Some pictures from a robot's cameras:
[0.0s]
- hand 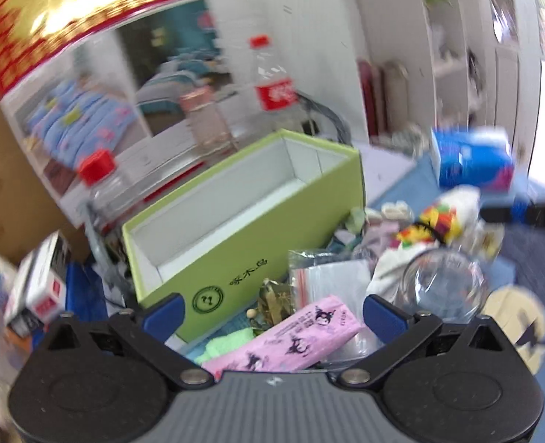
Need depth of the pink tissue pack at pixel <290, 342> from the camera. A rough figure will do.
154 millimetres

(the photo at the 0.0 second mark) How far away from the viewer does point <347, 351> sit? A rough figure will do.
205 millimetres

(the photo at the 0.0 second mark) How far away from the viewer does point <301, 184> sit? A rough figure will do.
444 millimetres

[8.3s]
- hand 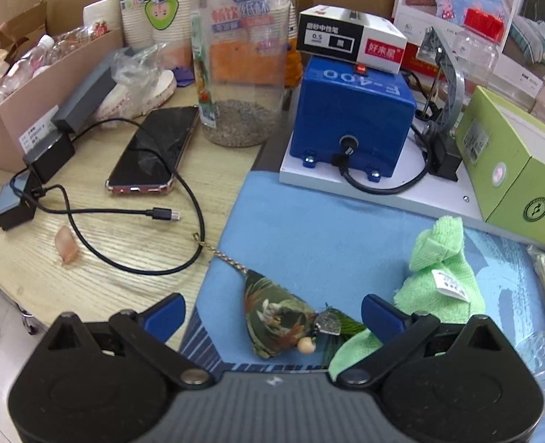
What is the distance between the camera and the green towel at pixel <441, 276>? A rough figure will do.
131 millimetres

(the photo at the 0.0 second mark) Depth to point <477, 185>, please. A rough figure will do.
322 millimetres

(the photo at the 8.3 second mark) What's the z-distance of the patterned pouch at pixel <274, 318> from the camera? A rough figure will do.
132 millimetres

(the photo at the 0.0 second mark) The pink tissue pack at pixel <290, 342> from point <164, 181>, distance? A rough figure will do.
356 millimetres

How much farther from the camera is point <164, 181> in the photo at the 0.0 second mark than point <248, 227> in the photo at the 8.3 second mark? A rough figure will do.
207 millimetres

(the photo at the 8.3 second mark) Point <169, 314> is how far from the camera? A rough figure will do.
112 millimetres

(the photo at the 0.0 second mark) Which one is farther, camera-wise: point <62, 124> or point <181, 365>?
point <62, 124>

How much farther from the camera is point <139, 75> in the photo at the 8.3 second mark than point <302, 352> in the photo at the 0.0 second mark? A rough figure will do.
124 millimetres

